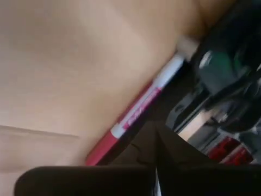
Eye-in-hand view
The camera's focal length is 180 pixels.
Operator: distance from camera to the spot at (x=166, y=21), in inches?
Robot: 4.6
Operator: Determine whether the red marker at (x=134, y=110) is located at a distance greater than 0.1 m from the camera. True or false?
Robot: True.
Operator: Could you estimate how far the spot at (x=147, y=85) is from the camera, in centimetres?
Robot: 15.0
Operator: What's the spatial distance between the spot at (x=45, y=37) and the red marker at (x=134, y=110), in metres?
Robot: 0.094
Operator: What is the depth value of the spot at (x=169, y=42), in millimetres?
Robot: 130
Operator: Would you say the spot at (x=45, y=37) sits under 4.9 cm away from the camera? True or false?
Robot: False.
